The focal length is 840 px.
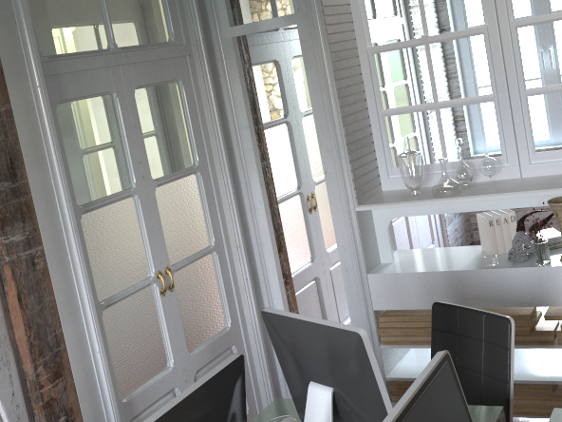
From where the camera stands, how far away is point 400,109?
4.26m

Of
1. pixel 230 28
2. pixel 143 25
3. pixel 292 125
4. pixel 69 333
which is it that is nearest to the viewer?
pixel 69 333

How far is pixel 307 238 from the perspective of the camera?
516 cm

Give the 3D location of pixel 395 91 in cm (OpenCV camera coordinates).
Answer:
(59, -61, 428)

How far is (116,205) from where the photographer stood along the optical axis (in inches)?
144

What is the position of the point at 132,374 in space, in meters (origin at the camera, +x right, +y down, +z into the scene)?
(-0.64, 0.71, 3.68)

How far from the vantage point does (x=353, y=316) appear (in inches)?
169

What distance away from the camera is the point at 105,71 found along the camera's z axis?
143 inches

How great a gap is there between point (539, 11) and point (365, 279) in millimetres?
1533

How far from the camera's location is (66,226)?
3.30 meters

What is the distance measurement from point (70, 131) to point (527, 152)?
2122mm

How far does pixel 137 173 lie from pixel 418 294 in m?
1.47

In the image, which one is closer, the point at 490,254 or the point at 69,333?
the point at 69,333

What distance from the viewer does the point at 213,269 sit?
4265mm

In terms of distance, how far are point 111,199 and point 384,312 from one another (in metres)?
1.56

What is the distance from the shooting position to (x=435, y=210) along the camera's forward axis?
4157 mm

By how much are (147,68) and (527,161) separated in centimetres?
186

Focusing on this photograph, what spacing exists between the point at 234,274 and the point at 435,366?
2492 mm

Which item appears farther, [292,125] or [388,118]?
[292,125]

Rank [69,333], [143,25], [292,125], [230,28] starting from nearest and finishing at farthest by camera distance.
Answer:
[69,333]
[143,25]
[230,28]
[292,125]

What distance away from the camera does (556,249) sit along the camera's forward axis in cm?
400

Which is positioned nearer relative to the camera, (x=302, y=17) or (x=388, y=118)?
(x=302, y=17)

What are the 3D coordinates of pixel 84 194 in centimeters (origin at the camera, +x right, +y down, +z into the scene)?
(-82, -7, 350)
